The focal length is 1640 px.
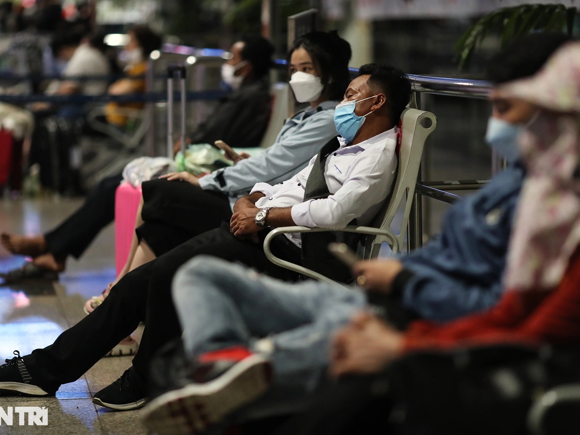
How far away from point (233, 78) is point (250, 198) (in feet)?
12.2

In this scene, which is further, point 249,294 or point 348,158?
point 348,158

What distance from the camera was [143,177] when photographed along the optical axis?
7.93 m

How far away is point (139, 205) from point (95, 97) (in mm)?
5940

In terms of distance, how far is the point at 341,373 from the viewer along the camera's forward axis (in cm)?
321

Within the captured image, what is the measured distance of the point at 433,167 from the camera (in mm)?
17929

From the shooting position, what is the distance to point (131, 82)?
14557mm

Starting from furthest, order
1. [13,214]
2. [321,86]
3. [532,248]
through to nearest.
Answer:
[13,214]
[321,86]
[532,248]

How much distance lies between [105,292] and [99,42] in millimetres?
10034

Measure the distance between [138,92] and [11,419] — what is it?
9.36 m

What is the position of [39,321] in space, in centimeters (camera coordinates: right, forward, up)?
(-117, 768, -49)

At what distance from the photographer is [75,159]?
14.3 meters

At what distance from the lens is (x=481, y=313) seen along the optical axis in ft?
11.4

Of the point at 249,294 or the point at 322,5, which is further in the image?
the point at 322,5

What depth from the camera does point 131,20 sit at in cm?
3723

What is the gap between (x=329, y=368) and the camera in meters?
3.42

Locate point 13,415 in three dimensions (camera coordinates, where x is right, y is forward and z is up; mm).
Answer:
(-921, 5465, -659)

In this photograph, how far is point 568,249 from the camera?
313 cm

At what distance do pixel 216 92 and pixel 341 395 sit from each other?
948 cm

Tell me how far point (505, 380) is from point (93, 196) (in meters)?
6.14

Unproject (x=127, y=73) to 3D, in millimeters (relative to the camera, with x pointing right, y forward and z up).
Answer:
(-1498, 15134, 1332)

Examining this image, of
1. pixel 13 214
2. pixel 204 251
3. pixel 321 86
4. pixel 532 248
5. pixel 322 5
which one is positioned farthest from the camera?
pixel 322 5

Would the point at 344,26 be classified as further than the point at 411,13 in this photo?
Yes
